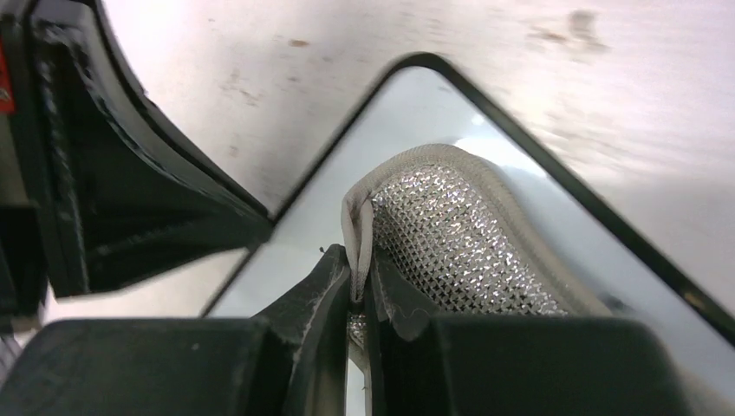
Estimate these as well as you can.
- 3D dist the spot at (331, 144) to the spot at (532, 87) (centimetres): 9
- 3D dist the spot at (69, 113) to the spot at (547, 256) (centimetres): 15
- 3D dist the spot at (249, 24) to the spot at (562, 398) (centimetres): 23
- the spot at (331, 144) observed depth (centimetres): 17
